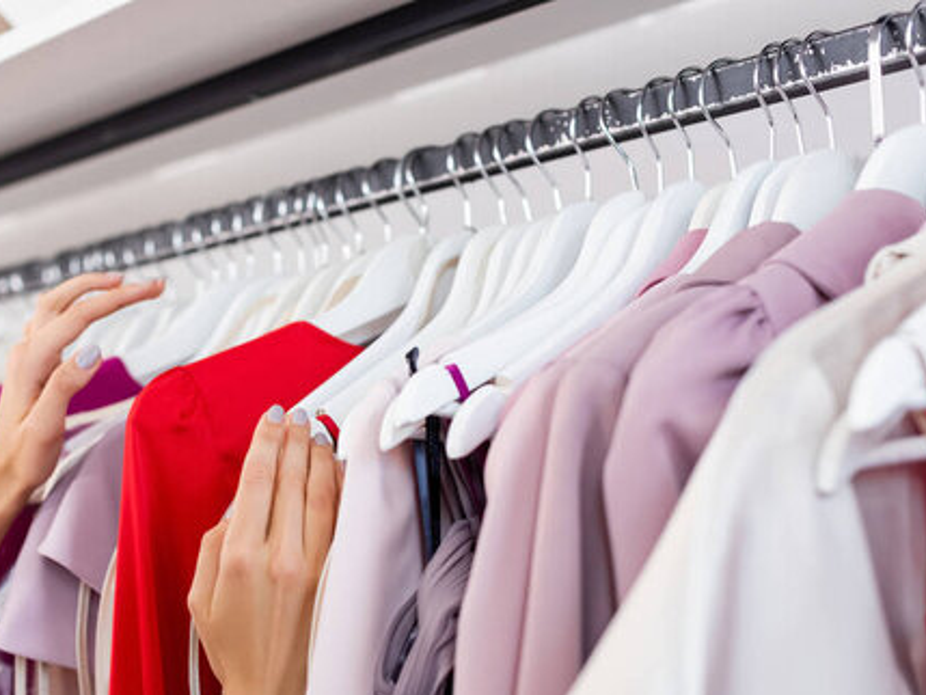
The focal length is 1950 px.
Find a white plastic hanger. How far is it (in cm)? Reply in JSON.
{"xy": [590, 298], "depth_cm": 118.7}
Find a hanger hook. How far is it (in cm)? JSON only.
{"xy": [719, 102], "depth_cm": 125.8}
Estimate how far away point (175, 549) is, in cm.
126.1
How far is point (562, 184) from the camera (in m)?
1.661
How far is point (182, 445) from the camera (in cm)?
126.5
